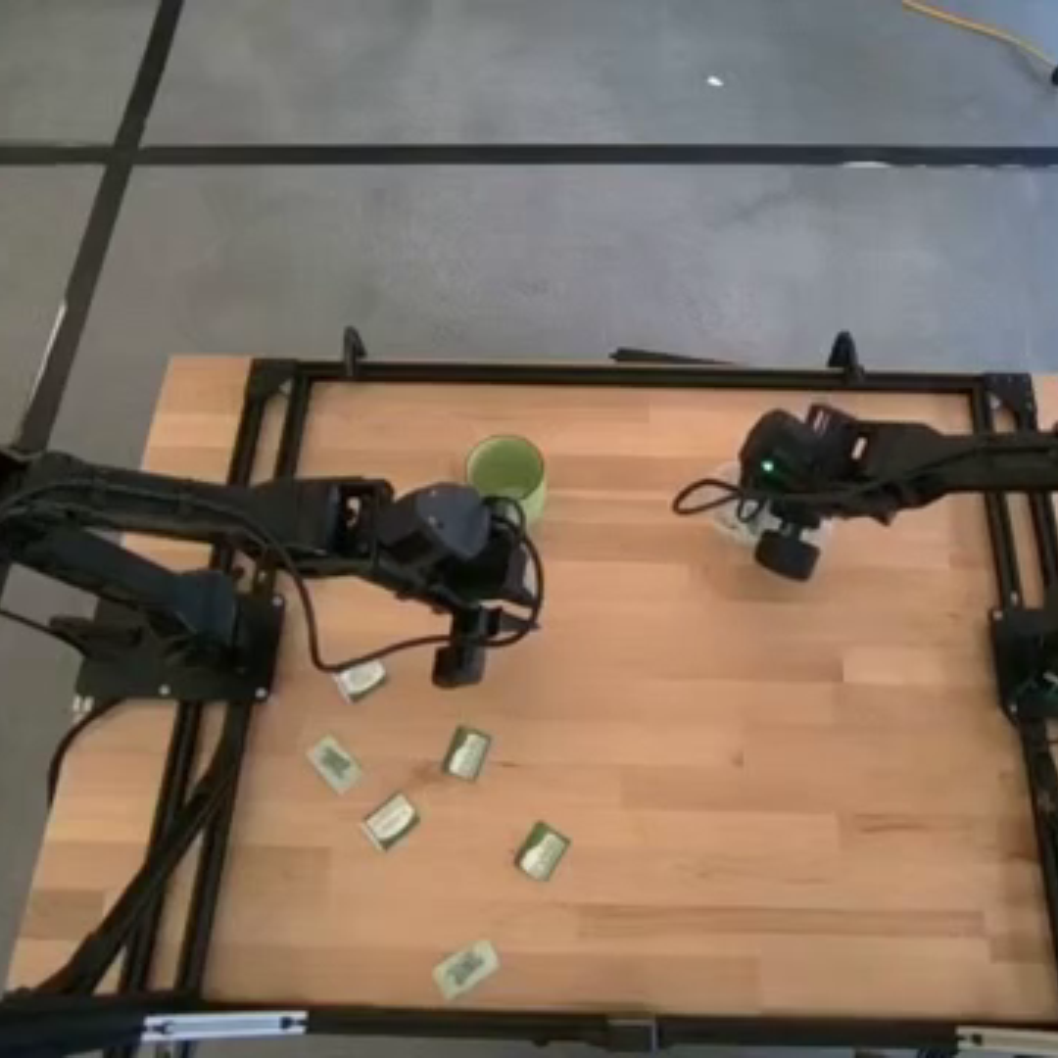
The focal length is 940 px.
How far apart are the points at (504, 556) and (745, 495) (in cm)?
28.3
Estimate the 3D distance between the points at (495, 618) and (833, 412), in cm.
42.0
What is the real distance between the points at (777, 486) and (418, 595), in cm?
37.8
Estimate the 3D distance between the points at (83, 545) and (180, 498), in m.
0.150
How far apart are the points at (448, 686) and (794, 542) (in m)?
0.392
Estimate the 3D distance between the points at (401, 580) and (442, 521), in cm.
9.6
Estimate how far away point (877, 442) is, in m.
0.831
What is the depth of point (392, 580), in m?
0.798
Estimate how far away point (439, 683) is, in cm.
83.3
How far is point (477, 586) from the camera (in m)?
0.803
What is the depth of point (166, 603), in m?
0.871
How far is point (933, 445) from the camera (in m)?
0.801
